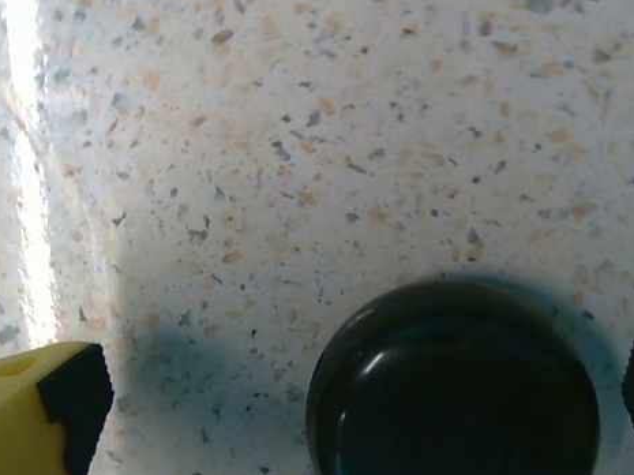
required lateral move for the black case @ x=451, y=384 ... right
